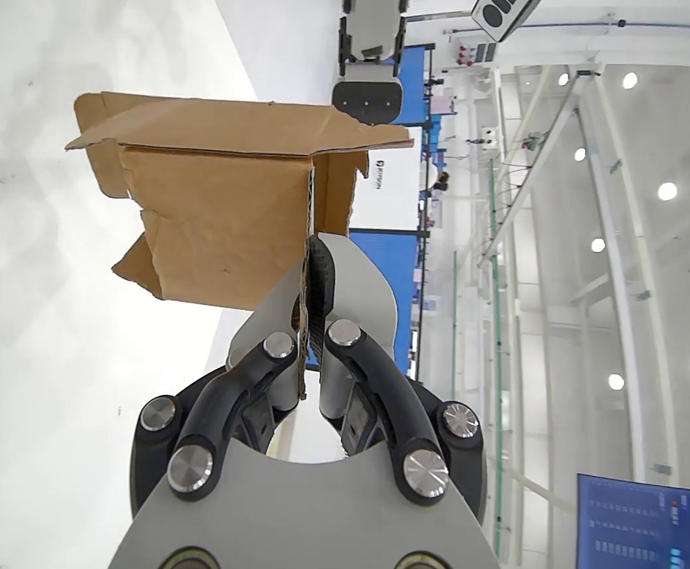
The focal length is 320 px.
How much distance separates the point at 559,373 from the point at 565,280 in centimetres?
124.3

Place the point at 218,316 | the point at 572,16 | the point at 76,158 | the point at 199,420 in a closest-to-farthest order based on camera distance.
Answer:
the point at 199,420
the point at 76,158
the point at 218,316
the point at 572,16

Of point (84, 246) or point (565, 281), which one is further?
point (565, 281)

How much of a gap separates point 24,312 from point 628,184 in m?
4.905

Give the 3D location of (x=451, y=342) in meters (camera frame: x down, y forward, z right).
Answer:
(0.804, 4.537, 1.410)

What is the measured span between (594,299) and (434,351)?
214.6cm

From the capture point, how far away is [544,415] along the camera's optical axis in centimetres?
431.2

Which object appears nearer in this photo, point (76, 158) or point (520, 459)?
point (76, 158)

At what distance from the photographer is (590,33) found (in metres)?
2.751

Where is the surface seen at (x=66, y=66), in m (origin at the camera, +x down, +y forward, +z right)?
(-0.189, 0.229, -0.244)

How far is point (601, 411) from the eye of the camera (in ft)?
12.426

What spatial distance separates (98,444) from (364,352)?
1.258 ft

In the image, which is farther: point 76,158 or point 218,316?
point 218,316

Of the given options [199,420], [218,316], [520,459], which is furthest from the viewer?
[520,459]

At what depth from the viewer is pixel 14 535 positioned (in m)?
0.238

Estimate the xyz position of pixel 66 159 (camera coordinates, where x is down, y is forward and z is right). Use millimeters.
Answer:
(-109, 246, -248)

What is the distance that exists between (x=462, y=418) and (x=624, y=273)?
15.023 feet

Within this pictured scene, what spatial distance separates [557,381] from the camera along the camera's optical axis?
4.240 metres

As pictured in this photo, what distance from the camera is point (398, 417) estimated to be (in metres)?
0.068

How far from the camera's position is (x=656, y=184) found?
324.1 cm

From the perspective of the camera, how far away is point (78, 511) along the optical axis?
0.298 metres

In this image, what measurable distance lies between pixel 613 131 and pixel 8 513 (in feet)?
17.281

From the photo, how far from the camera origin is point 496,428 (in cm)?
435.6
